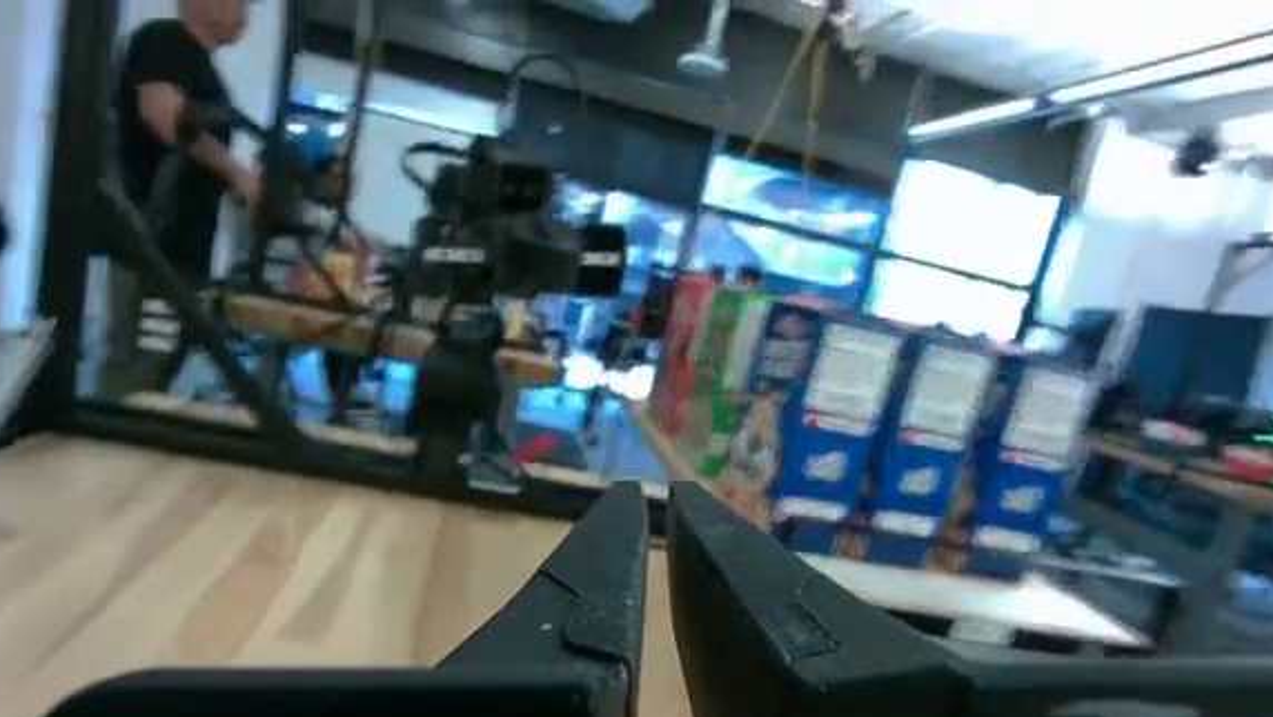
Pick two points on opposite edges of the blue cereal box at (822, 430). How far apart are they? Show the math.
Actual size ≈ 7.3 cm
Endpoints: (739, 408), (870, 444)
Size in pixels = √((870 − 739)² + (444 − 408)²) = 136 px
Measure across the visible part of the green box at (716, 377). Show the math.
Actual size ≈ 12.0 cm
Endpoints: (693, 461), (741, 288)
Size in pixels = √((741 − 693)² + (461 − 288)²) = 180 px
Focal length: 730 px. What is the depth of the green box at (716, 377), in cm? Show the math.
Distance from the camera = focal length × actual size ÷ size in pixels = 730 × 12.0 ÷ 180 = 48.7 cm
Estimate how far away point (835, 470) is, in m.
0.356
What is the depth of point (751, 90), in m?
4.533
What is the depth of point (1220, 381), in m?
3.464
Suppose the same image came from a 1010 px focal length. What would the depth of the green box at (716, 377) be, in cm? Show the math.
Distance from the camera = focal length × actual size ÷ size in pixels = 1010 × 12.0 ÷ 180 = 67.3 cm
